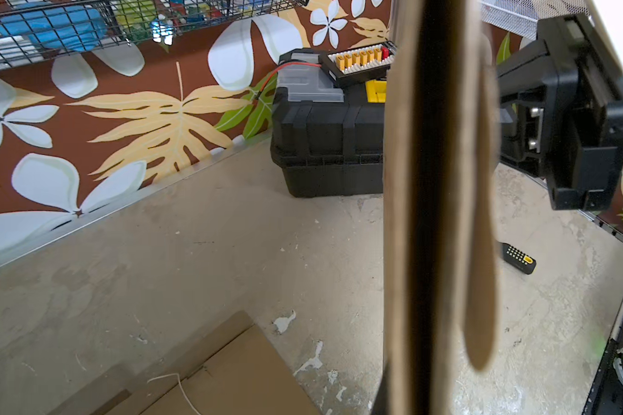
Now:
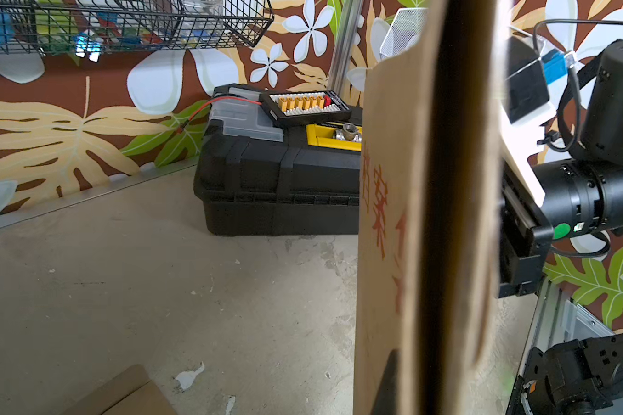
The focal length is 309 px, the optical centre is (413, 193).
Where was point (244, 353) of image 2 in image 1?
[328, 304]
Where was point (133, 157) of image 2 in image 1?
[225, 132]
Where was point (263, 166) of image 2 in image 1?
[328, 129]
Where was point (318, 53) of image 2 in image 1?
[376, 3]
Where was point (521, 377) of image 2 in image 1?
[614, 340]
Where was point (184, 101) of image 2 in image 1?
[257, 73]
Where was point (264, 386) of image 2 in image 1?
[347, 334]
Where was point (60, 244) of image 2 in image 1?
[181, 211]
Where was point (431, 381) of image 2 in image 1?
on the gripper
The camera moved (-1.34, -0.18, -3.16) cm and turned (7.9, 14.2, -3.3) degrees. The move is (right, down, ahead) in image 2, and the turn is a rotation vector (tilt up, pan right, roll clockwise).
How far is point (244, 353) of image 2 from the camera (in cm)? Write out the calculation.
Match in image 1: (328, 304)
Lens distortion: small, but non-square pixels can throw off triangulation
Depth ≈ 42.0 cm
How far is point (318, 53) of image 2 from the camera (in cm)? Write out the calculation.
Match in image 1: (376, 3)
Lens distortion: small, but non-square pixels can throw off triangulation
Depth ≈ 78.3 cm
